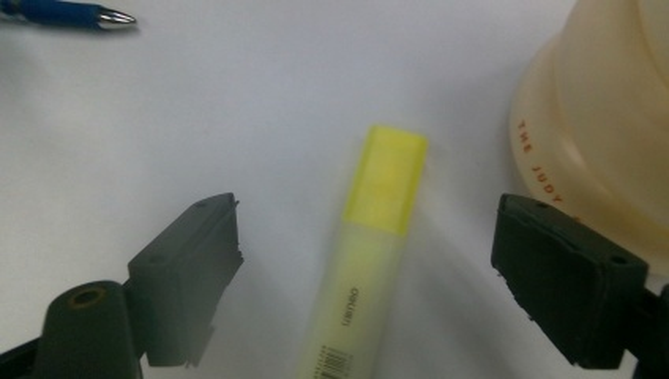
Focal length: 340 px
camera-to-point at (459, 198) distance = 13.8 centimetres
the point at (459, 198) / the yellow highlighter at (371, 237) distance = 4.4 centimetres
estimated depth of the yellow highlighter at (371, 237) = 12.0 centimetres
